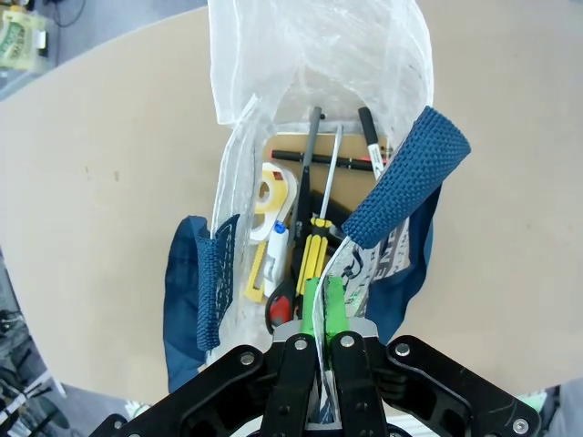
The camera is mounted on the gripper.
Less than 360 mm from the camera: is that where the spot at <442, 36> is? Reply YES or NO.
YES.
Which is farther away in this picture, the spot at <330, 198> or the spot at <315, 353>? Reply in plain English.
The spot at <330, 198> is further away.
Measure the spot at <365, 137> to the spot at <330, 198>, straight line. Reply in plain English.
About 61 mm, straight-line.
Give me the depth of the spot at <346, 147>. Reply in plain English.
It's 278 mm away.
distance camera the spot at <365, 137>
Reply in plain English.
Close to 265 mm.
is the camera less than 120 mm away from the spot at <517, 130>
Reply YES or NO.
NO.
